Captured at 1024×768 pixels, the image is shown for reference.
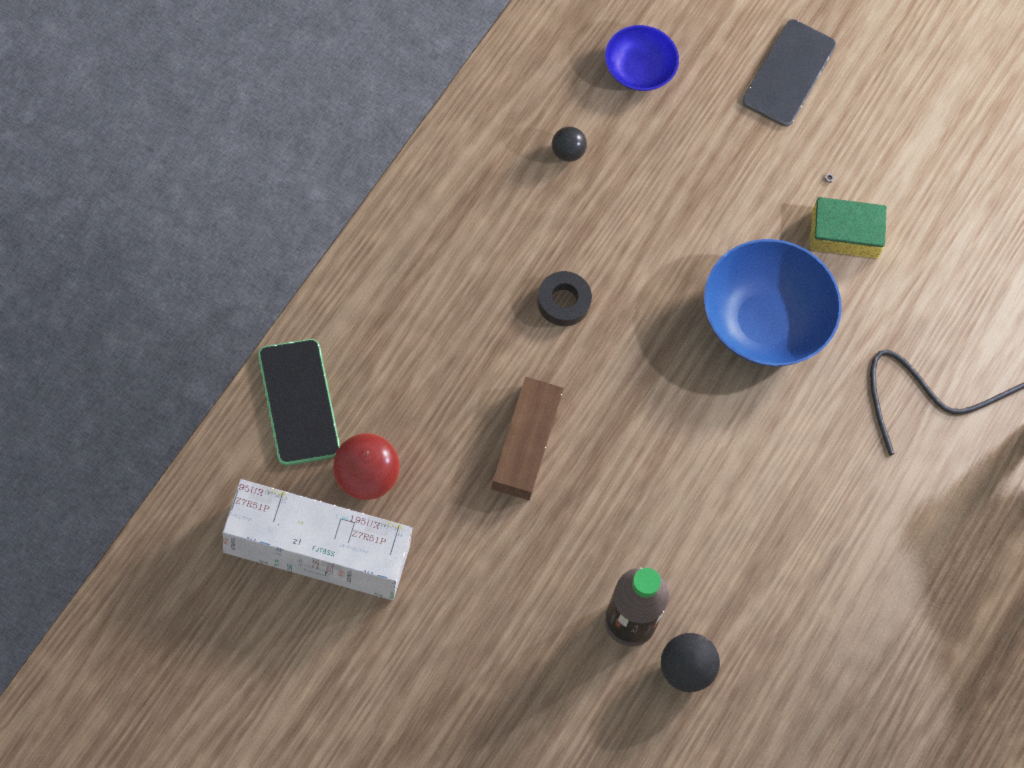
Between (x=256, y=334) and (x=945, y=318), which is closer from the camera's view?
(x=945, y=318)

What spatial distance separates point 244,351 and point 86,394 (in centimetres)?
24.8

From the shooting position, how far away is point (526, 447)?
3090mm

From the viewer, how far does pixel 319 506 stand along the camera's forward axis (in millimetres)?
2996

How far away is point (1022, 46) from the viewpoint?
11.131ft

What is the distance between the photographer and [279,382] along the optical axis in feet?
10.221

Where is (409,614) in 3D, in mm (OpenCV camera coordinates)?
(-116, 262, 3028)

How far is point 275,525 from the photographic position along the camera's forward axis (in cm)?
298.2

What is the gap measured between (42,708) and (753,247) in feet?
3.259

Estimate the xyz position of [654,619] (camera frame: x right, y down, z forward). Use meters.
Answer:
(0.158, 0.261, 2.957)

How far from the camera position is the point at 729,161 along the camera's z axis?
3291 millimetres

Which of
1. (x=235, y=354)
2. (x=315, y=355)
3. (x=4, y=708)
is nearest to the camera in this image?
(x=4, y=708)

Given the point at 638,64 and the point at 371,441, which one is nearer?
the point at 371,441

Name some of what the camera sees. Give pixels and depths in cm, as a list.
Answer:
- sponge [848,227]: 322.7 cm
- phone [789,72]: 333.8 cm

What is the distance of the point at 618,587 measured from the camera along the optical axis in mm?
2950

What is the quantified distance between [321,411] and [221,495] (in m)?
0.153

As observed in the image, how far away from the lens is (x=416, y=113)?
426.3 centimetres

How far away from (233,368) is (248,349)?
3.9 cm
